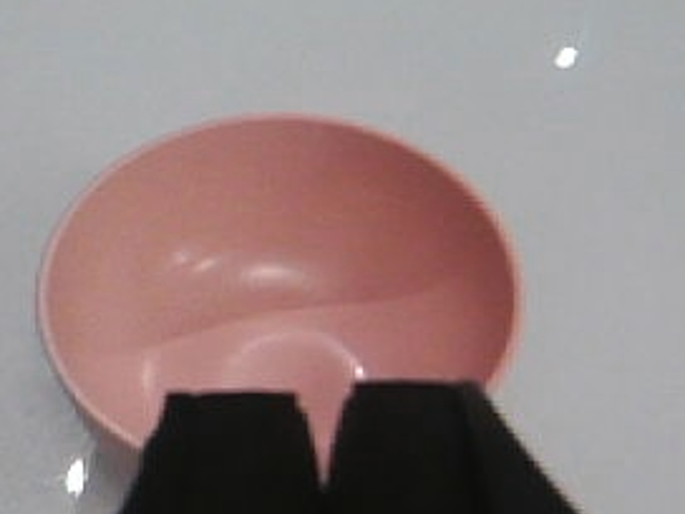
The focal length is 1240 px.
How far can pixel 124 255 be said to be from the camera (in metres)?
0.379

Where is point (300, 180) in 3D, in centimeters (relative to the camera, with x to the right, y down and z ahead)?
(-1.3, -2.5, 39.5)

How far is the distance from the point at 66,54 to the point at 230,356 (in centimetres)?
17.7

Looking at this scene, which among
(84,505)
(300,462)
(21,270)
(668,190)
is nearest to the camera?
(300,462)

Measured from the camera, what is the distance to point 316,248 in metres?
0.401

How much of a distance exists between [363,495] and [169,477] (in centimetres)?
1.6

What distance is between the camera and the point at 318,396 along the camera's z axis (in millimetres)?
379

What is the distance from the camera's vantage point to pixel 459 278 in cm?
37.5

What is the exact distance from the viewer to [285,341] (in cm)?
39.1

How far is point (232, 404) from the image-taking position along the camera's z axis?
11.0 cm

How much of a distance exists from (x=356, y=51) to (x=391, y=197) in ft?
0.450

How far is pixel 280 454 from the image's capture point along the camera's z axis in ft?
0.339

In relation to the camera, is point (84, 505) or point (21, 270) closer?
point (84, 505)

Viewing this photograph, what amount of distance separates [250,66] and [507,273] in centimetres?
18.9

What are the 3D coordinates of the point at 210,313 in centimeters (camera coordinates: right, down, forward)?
(-4.2, 1.8, 39.2)

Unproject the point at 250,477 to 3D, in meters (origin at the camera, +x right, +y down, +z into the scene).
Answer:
(-0.007, 0.017, 0.100)

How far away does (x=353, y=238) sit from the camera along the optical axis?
15.72 inches

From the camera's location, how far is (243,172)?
1.282ft

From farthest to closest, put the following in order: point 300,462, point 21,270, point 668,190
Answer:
point 668,190
point 21,270
point 300,462

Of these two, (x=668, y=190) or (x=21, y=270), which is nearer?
(x=21, y=270)

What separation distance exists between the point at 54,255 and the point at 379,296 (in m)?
0.106

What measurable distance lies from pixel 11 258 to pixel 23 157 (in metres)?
0.051
